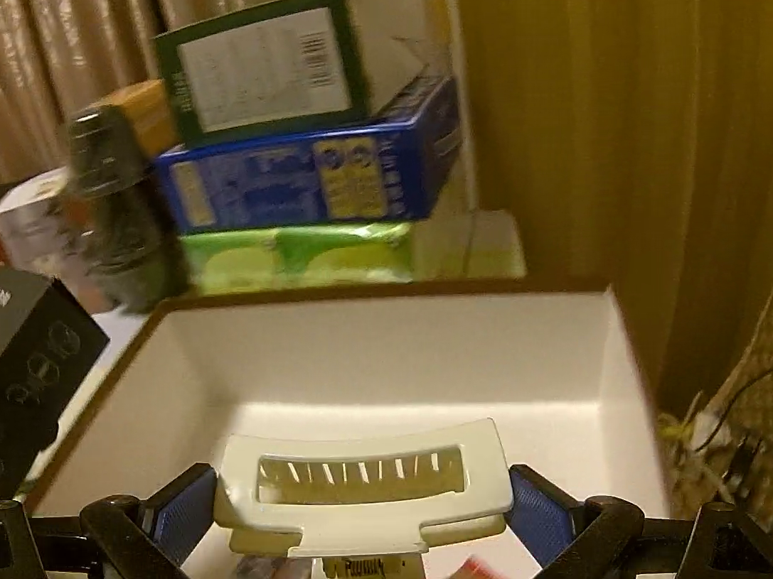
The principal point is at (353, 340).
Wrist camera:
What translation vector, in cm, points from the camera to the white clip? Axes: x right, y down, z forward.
(0.1, 3.8, 13.6)
